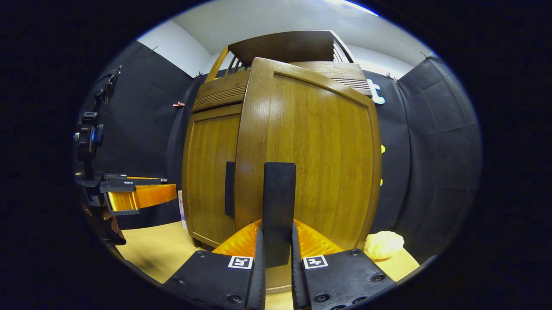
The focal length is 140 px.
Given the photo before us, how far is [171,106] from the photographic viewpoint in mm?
777

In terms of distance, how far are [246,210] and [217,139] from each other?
273 millimetres

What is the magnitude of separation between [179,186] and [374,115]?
121.1cm

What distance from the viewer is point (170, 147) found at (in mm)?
838

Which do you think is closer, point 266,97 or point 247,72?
point 266,97

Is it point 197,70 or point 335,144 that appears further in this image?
point 197,70

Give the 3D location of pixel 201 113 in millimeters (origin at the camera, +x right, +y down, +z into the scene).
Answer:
(-245, -164, 378)

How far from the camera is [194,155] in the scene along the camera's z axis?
0.37 m

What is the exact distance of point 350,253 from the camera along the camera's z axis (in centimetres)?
5.6

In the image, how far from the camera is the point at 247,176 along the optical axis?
0.14 metres

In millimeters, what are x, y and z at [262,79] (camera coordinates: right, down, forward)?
(-19, -117, 153)

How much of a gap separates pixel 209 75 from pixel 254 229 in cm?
63.9

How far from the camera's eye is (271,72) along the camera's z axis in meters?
0.16

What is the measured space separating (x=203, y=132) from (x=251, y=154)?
0.999ft

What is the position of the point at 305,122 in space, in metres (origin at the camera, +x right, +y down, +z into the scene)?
(0.037, -0.054, 0.171)

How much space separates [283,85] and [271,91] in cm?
2.4

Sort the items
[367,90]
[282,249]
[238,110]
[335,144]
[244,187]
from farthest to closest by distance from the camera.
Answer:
[238,110]
[367,90]
[335,144]
[244,187]
[282,249]

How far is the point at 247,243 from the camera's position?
0.08 metres

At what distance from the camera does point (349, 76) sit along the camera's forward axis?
0.26 m

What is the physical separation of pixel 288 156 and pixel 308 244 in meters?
0.11

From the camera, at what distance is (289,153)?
0.529ft

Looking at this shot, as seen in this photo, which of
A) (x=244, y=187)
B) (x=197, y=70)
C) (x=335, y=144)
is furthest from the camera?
(x=197, y=70)
